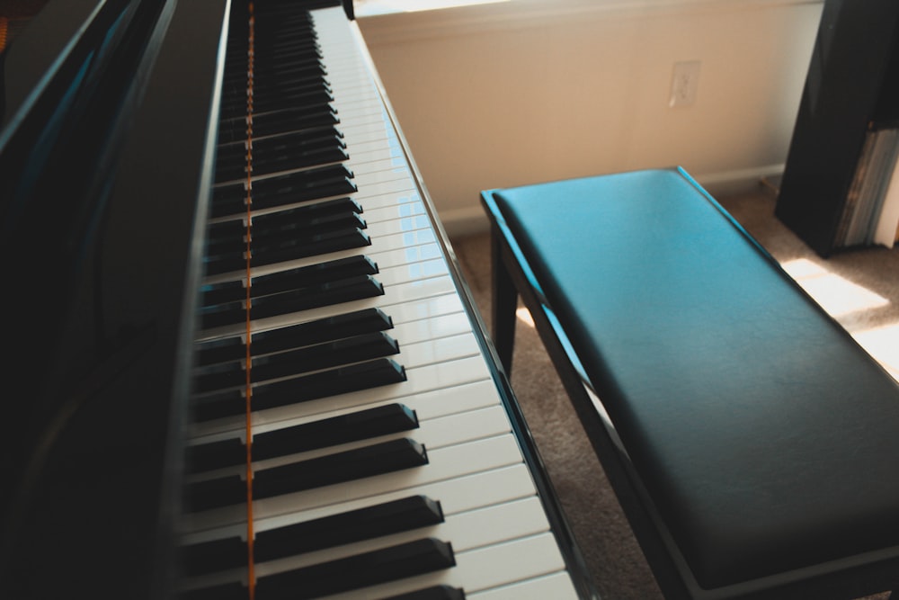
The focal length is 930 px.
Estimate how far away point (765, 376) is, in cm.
111.6
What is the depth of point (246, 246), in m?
1.076
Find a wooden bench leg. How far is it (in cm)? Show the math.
Location: (502, 306)
Opposite edges: (494, 234), (508, 376)
Size in pixels = √((508 - 494)² + (376 - 234)²) = 143 px
True size ≈ 25.0 cm
Depth = focal length · true size / size in pixels = 930 · 25.0 / 143 = 162.6 cm
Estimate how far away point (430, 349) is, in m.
0.940
